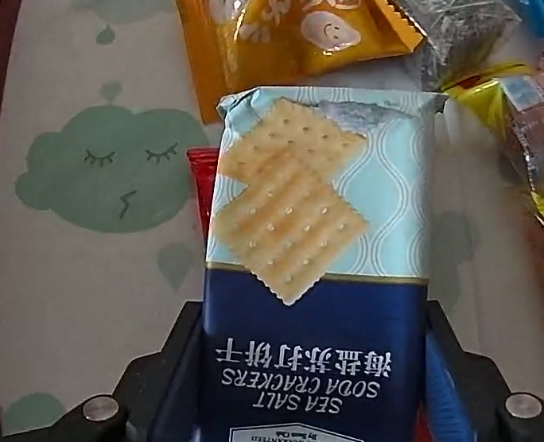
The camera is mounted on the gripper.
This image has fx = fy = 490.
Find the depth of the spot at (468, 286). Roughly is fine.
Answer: 6 inches
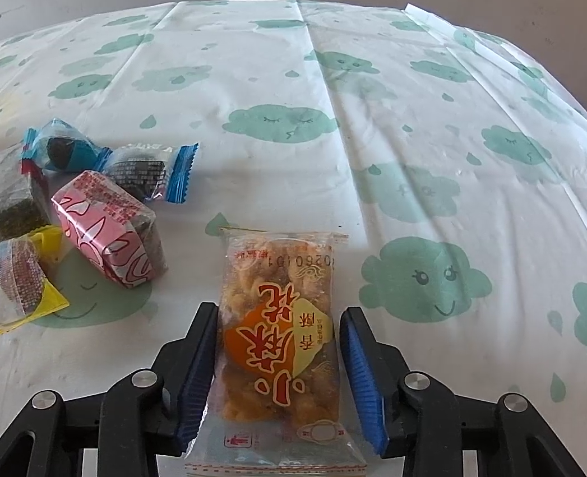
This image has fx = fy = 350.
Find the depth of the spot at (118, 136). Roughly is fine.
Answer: 8 inches
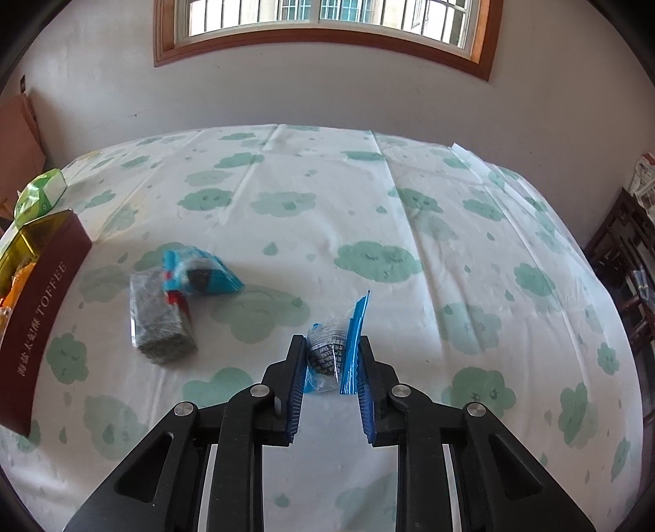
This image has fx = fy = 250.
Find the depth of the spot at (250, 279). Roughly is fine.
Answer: 7 inches
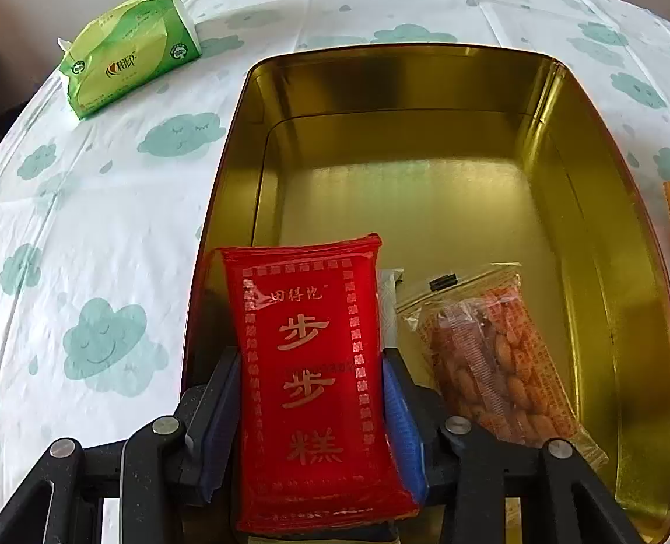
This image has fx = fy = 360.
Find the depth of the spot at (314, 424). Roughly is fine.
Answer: 4 inches
